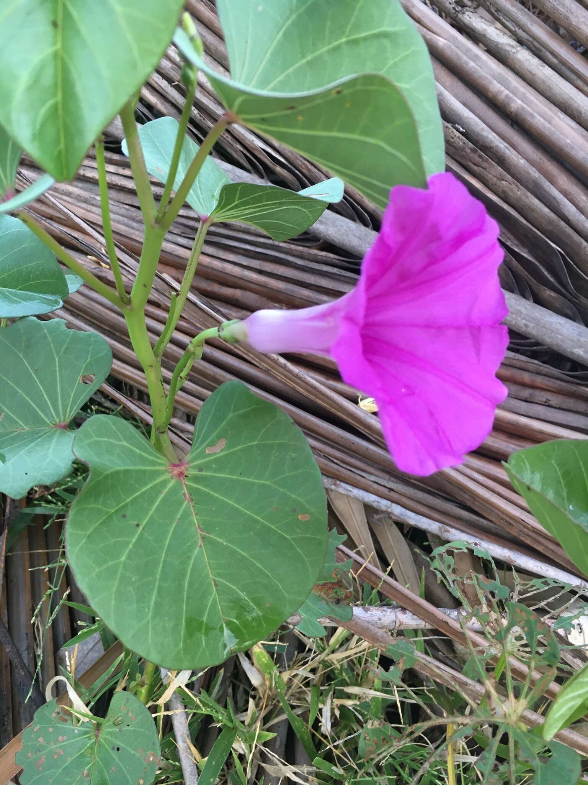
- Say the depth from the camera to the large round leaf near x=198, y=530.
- 178mm
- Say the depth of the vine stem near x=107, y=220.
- 166mm
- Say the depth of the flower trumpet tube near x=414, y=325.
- 164mm
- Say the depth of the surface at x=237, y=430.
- 186mm
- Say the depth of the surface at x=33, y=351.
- 228mm
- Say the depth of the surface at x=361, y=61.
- 157mm
